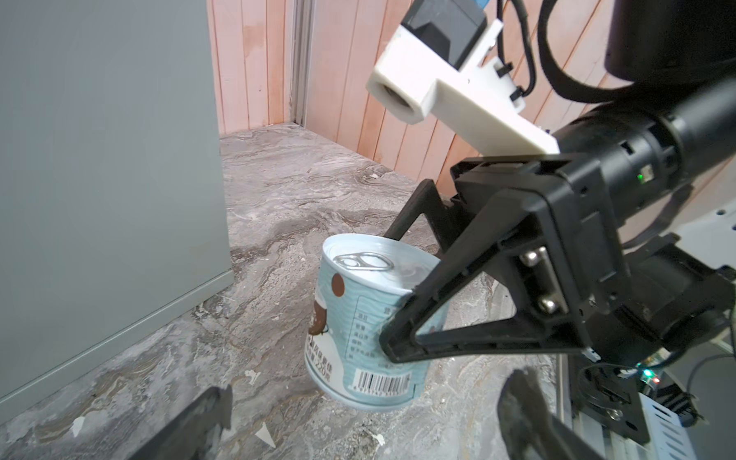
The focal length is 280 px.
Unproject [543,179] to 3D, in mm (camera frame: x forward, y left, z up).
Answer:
(105, -65, 17)

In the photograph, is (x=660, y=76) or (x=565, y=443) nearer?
(x=565, y=443)

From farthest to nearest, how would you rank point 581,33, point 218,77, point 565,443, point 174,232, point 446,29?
point 218,77
point 581,33
point 174,232
point 446,29
point 565,443

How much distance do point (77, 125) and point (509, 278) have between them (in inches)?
9.23

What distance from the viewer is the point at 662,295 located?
0.890 ft

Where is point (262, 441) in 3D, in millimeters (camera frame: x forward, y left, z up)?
(209, 82, -155)

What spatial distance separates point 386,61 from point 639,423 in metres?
0.41

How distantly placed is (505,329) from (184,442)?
0.12 metres

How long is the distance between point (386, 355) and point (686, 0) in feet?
0.56

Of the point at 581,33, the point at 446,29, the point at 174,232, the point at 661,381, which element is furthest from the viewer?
the point at 581,33

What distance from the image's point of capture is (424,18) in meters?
0.12

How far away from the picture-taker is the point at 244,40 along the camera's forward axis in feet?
2.03

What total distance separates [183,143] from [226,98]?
0.52m

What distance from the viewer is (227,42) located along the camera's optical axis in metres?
0.58

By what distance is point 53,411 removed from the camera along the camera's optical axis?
0.19 metres

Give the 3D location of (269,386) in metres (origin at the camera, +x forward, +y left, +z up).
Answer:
(0.240, 0.088, -0.130)

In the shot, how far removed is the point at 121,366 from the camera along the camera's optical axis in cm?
22.5

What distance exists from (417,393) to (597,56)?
2.084ft

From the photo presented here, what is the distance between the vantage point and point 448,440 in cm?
24.2

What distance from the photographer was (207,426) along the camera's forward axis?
0.264ft

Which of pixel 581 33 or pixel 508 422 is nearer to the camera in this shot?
pixel 508 422

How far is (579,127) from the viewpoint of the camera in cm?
14.7

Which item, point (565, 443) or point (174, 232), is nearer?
point (565, 443)
